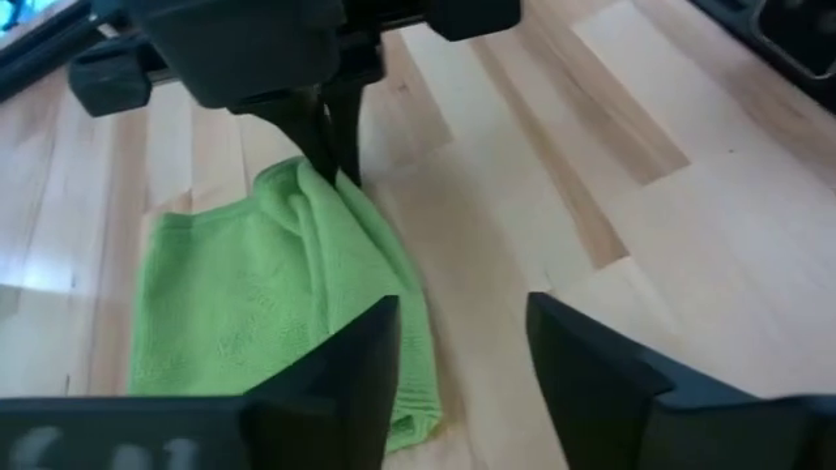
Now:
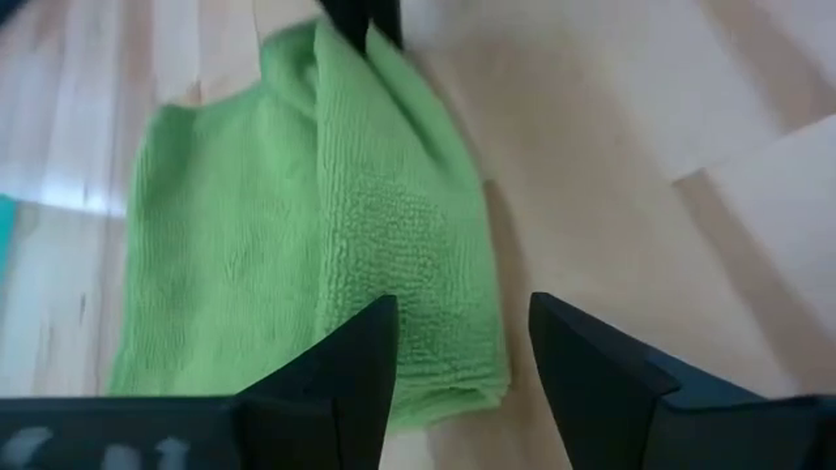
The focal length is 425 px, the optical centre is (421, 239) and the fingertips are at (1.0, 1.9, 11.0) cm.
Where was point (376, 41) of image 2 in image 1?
[344, 181]
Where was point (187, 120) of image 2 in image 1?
[186, 225]
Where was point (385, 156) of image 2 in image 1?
[363, 262]
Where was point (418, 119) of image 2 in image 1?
[378, 239]
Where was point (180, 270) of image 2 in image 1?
[178, 349]
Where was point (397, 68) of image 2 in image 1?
[360, 202]
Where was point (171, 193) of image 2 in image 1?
[172, 284]
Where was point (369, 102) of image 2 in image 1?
[346, 223]
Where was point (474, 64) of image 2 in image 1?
[411, 202]
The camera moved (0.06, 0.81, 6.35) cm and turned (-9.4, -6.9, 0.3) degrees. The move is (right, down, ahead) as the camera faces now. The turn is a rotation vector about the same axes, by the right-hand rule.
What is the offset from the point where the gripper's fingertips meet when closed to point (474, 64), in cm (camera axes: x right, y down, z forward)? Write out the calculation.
In image 1: (411, 202)
Lens distortion: small
With the camera's turn undone = (411, 202) rotated by (9.4, 6.9, -0.3) degrees = (462, 130)
Shift in y = 130 − 64 = 66 px
Pixels from centre = 130 − 239 = -109 px
Depth = (focal length × move down − pixels from centre × move ahead) / shift = (425 × 0.81 − (-109) × 6.35) / 66 = (344.25 − (-692.15)) / 66 = 1036.4 / 66 = 15.7 cm
Right of the camera = (x − centre x) × depth / focal length = (474 − 421) × 15.7 / 425 = 2.0 cm
Down from the camera = (y − centre y) × depth / focal length = (64 − 239) × 15.7 / 425 = -6.5 cm
Offset = (right, down, depth) − fingertips = (2.0, -6.5, 15.7) − (1.0, 1.9, 11.0) = (1.0, -8.4, 4.7) cm
Between the fingers? no
